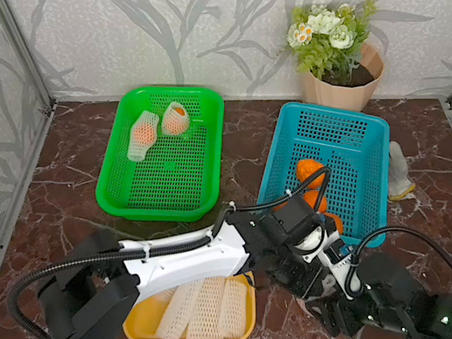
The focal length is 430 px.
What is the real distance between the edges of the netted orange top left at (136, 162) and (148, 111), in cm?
13.2
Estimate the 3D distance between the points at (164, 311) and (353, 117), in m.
0.617
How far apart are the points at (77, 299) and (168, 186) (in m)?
0.562
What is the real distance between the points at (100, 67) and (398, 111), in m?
0.845
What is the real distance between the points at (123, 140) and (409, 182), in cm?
70.7
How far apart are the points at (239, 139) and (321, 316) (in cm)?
53.8
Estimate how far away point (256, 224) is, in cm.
63.2
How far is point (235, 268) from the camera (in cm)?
58.1
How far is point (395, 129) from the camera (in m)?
1.176
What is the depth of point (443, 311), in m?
0.591
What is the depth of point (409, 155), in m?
1.105
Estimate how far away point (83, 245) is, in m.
0.482
